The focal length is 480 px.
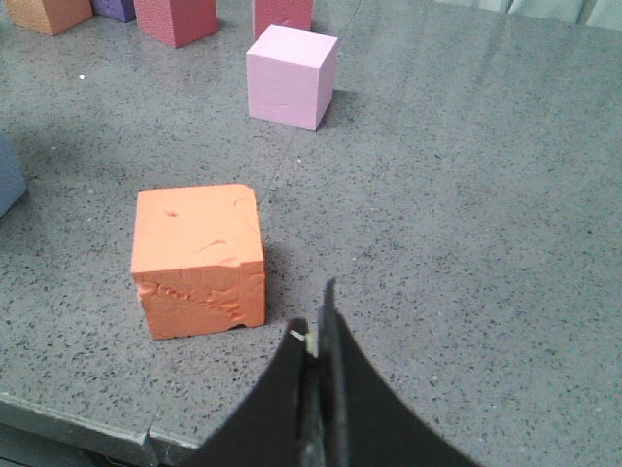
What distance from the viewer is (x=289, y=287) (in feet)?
0.983

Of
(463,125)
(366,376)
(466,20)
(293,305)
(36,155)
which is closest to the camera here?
(366,376)

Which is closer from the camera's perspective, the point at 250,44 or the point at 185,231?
the point at 185,231

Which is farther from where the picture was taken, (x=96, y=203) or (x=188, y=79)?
(x=188, y=79)

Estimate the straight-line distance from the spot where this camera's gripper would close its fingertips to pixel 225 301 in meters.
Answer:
0.146

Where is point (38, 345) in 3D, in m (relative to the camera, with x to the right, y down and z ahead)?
(-0.146, 0.067, 0.261)

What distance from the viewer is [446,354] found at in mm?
273

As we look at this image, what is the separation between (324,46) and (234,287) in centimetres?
24.8

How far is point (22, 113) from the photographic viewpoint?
16.32 inches

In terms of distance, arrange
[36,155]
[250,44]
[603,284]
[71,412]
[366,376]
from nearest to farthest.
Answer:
1. [366,376]
2. [71,412]
3. [603,284]
4. [36,155]
5. [250,44]

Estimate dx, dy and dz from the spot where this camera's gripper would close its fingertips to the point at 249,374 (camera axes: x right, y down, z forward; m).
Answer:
(-0.034, 0.049, 0.140)

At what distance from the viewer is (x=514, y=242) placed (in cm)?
34.0

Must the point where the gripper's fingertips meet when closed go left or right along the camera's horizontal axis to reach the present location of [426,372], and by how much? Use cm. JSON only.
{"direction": "right", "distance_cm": 6.2}

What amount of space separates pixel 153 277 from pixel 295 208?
0.142 metres

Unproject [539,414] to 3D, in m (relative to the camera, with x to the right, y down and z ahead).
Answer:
(0.121, 0.100, 0.252)

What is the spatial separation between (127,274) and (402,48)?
410mm

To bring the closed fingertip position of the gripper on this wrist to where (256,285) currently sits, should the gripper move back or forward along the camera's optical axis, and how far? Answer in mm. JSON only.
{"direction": "forward", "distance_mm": 134}

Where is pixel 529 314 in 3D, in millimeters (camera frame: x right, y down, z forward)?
(136, 57, 297)

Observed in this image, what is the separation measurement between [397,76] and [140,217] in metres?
0.347

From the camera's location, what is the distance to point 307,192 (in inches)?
14.38

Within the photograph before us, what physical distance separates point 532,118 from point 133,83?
38.3 cm

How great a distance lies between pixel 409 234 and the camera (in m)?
0.339

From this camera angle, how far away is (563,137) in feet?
1.448

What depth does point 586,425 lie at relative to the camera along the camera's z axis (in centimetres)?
24.9

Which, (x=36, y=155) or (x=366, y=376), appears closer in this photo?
(x=366, y=376)

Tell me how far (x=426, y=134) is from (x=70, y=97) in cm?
32.2

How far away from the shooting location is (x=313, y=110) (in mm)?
408
